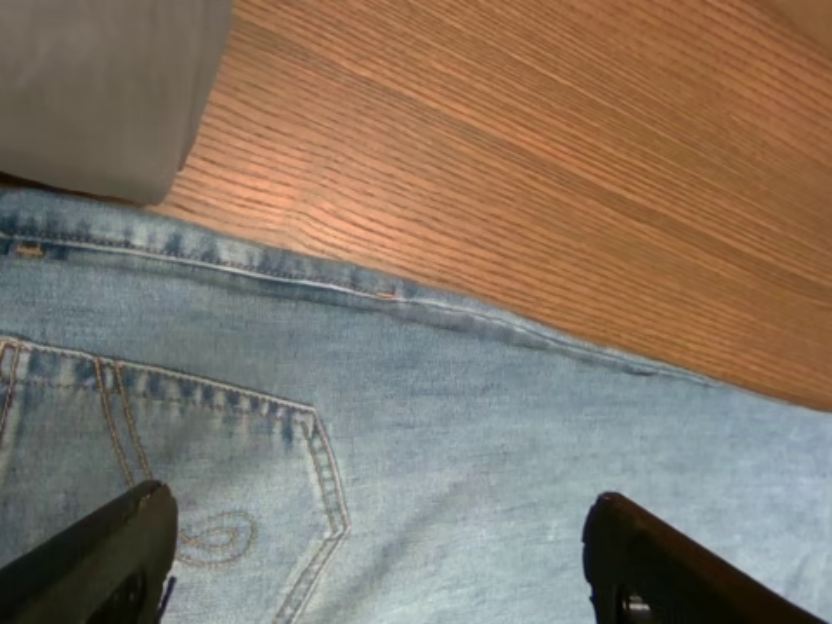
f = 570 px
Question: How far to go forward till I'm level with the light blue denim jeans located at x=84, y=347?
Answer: 10.0 cm.

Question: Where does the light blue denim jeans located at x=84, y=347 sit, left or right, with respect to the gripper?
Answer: Left.

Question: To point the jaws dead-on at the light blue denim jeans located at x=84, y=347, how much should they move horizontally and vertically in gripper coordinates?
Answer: Left 10.5 cm and down 2.5 cm.

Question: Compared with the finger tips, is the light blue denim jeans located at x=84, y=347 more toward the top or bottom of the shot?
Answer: Top.

